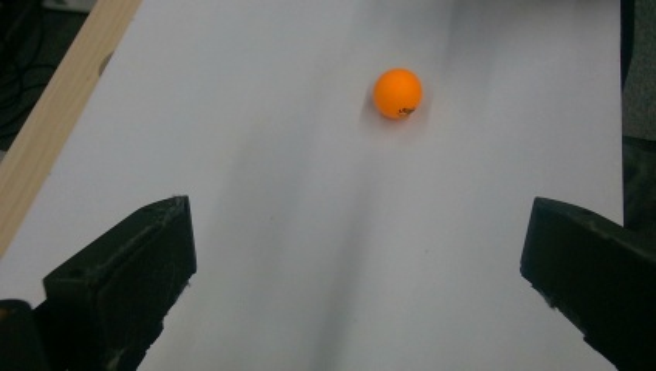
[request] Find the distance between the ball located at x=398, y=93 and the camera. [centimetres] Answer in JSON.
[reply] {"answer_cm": 26.6}
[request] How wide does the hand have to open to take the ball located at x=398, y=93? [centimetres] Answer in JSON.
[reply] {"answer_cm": 4.1}
